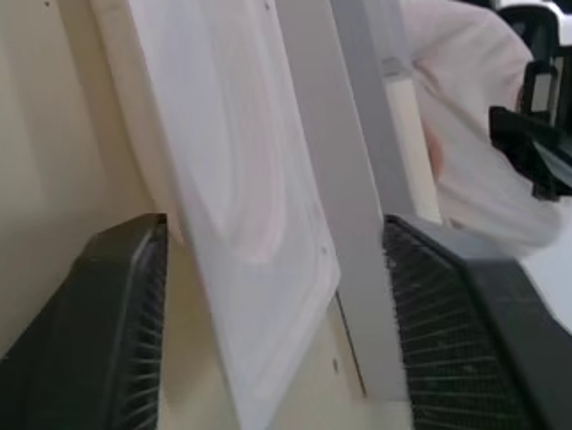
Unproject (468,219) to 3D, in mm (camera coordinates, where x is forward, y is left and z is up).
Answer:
(1058, -264, -5)

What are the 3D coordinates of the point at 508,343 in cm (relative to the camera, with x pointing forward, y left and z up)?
(7.0, -2.1, -1.2)

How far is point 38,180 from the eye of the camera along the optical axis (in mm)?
97

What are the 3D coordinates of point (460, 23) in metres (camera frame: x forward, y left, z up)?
(1.029, -0.252, 0.279)

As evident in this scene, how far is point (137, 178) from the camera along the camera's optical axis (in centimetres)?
12.0

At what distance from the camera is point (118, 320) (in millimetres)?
72

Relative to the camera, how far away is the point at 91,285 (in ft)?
0.255

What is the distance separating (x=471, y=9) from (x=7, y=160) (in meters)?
1.030

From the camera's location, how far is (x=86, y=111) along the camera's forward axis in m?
0.111

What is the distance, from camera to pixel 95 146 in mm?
112

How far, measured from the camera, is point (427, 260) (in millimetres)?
90

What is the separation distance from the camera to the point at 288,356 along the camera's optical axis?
0.146 meters

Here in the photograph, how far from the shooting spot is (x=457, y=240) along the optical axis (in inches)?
3.46

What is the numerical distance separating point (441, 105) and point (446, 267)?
3.224 ft

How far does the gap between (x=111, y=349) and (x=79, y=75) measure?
0.059 metres
